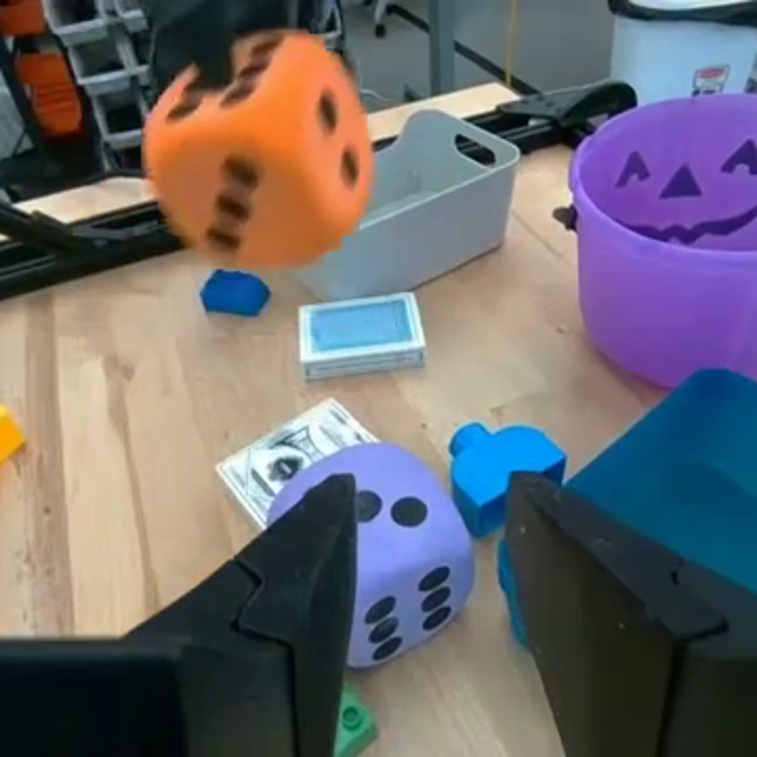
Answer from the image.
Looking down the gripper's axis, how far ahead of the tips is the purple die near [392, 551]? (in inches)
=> 6.2 inches
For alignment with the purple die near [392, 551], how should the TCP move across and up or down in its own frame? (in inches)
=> 0.1 inches right, 4.7 inches down
